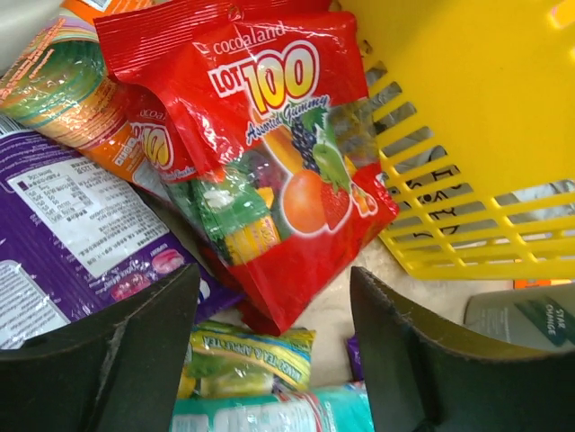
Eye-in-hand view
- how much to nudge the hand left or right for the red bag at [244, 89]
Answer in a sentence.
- The side offset from the fingertips to the red bag at [244, 89] works out to 15 mm to the left.
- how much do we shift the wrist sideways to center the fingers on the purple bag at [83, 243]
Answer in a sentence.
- Centering the tool tip on the purple bag at [83, 243] calls for a sideways translation of 90 mm to the left.
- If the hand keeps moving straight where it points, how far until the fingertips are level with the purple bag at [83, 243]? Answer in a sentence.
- For the fingertips to be even with the purple bag at [83, 243], the arm must advance 19 mm.
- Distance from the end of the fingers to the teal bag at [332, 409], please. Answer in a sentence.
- The distance separating the teal bag at [332, 409] from the fingertips is 103 mm.
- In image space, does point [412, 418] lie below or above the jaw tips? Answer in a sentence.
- Point [412, 418] appears below the jaw tips in the image.
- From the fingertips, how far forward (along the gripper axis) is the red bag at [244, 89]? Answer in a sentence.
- In the pointing direction, the distance still to close between the jaws and the red bag at [244, 89] is 83 mm.
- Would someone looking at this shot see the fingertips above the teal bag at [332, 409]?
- Yes.
